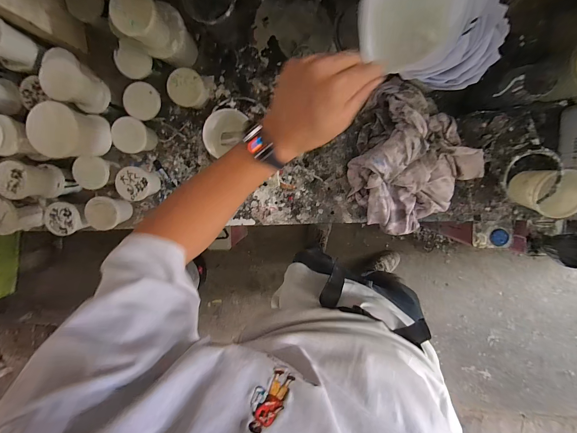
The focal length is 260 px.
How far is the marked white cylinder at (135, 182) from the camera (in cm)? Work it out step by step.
Opposite edges: (114, 184), (161, 184)
True span: about 10.5 cm
Span in pixels = 161 - 114 = 47 px
Distance from the camera = focal length * true span / span in pixels = 260 * 10.5 / 47 = 58.1 cm
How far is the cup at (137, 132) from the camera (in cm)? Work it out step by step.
Opposite edges: (111, 136), (157, 136)
True span: about 10.2 cm
Span in pixels = 157 - 111 = 46 px
Distance from the camera = focal length * true span / span in pixels = 260 * 10.2 / 46 = 57.7 cm
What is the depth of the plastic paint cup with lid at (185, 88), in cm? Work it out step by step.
Opposite edges: (166, 87), (208, 87)
True span: about 9.0 cm
Span in pixels = 208 - 166 = 42 px
Distance from the camera = focal length * true span / span in pixels = 260 * 9.0 / 42 = 55.7 cm
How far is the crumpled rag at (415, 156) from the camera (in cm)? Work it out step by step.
Opposite edges: (390, 80), (482, 177)
True span: about 27.9 cm
Span in pixels = sqrt((482 - 390)^2 + (177 - 80)^2) = 134 px
Distance from the camera = focal length * true span / span in pixels = 260 * 27.9 / 134 = 54.1 cm
